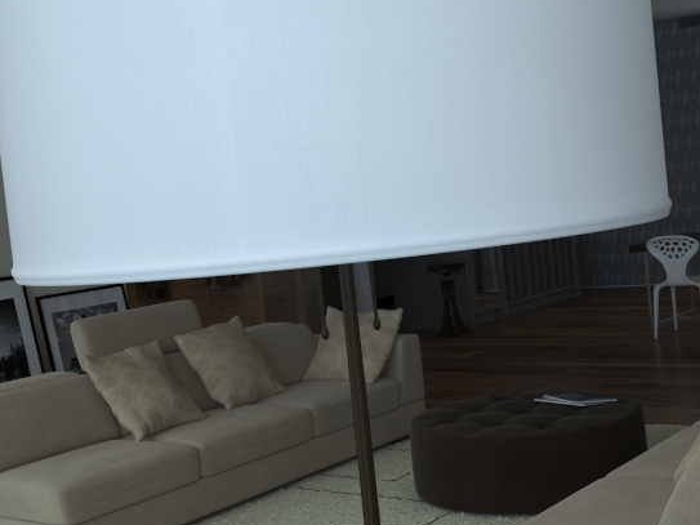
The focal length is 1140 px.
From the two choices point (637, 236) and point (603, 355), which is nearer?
point (603, 355)

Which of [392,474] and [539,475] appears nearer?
[539,475]

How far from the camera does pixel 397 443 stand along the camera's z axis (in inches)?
248

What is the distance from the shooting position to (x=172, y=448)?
16.6 feet

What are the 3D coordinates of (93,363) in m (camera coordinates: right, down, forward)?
(-1.21, 0.47, 5.39)

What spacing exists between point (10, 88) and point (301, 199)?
0.33 m

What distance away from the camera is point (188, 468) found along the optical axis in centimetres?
506

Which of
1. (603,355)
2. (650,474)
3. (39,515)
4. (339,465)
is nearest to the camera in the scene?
(650,474)

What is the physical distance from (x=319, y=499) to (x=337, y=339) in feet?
4.29

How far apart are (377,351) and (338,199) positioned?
5.45 meters

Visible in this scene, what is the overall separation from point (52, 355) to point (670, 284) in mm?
4889

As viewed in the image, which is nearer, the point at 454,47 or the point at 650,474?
the point at 454,47

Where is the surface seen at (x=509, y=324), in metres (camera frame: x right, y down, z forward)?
(1.56, 0.60, 11.13)

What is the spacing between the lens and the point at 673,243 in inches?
377

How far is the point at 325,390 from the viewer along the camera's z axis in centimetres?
612

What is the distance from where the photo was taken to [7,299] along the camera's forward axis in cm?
690

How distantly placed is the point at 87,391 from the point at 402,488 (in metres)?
1.56

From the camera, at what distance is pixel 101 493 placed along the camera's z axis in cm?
467

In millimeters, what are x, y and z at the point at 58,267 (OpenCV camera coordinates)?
(-259, 5, 1015)

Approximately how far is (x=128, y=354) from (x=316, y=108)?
4858 millimetres

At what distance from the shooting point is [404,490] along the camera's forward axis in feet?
17.5

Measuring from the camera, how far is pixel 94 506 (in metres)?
4.65

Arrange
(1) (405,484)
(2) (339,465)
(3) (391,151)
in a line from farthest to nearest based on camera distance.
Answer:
(2) (339,465) → (1) (405,484) → (3) (391,151)
